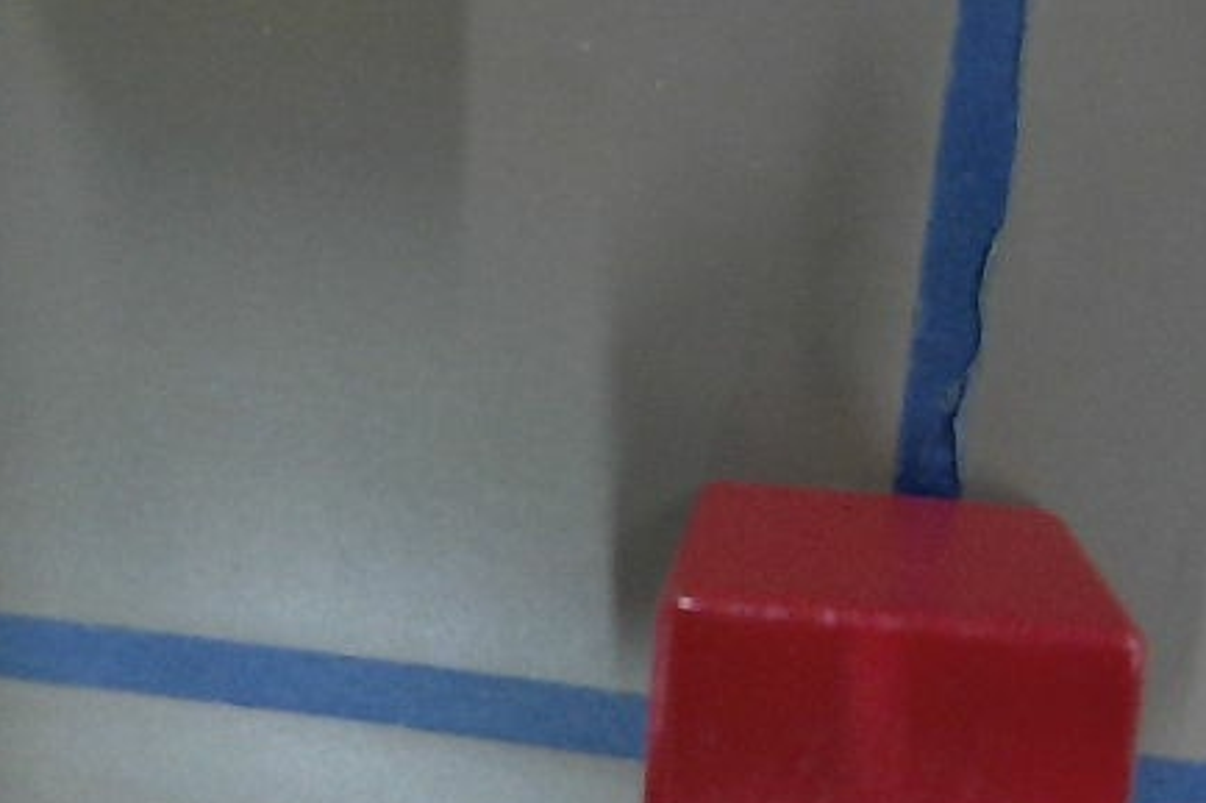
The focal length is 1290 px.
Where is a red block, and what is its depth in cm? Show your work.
Pixel: (896, 701)
Edges: (652, 754), (1126, 797)
Span in the image = sqrt((1126 - 652)^2 + (797 - 754)^2) = 476 px
Physical span ≈ 4.8 cm
Depth = focal length * physical span / span in the image = 1290 * 4.8 / 476 = 13.0 cm
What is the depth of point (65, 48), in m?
0.175
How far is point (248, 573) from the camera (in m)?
0.186
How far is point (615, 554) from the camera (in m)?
0.182
